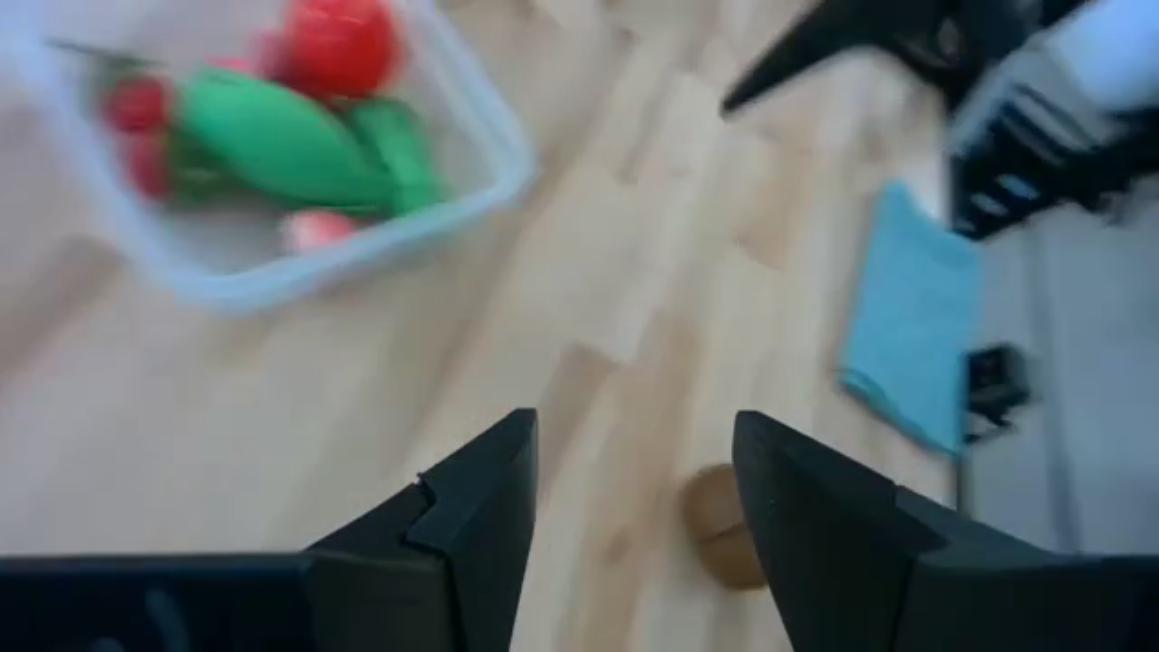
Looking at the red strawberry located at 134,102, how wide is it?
0.027 metres
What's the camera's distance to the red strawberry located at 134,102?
0.262 metres
